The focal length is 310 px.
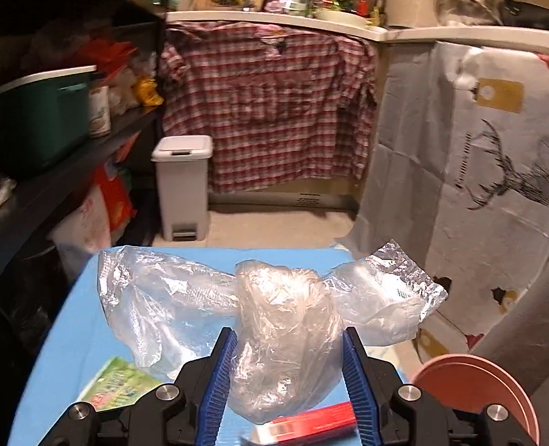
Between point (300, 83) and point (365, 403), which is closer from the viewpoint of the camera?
point (365, 403)

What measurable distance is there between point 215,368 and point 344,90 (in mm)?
1146

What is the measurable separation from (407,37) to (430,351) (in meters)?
0.954

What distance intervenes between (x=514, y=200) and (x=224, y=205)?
113.3 cm

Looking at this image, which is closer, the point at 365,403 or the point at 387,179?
the point at 365,403

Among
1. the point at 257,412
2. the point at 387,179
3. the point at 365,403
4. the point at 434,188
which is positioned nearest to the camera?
the point at 365,403

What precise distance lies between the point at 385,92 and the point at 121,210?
0.988 m

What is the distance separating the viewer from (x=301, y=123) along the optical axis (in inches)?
45.12

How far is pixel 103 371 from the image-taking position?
0.285 meters

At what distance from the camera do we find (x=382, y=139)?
103.5 centimetres

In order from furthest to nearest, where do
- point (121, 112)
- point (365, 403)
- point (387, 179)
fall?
point (387, 179)
point (121, 112)
point (365, 403)

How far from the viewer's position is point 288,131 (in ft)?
3.796

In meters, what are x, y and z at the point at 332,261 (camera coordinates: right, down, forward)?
(0.101, 0.066, 0.527)

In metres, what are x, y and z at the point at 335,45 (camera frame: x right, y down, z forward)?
(0.219, -0.682, 1.006)

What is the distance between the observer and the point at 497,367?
355mm

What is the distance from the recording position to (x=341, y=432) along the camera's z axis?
0.803 feet

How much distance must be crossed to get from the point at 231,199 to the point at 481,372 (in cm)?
116.3

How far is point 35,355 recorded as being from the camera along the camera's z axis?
0.383 meters

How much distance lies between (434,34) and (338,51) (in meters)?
0.426

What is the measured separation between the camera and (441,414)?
0.186ft

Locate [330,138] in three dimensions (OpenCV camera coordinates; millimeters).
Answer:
(218, -340, 1168)

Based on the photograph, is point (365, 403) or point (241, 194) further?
point (241, 194)

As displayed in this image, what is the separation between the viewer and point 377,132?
42.50 inches
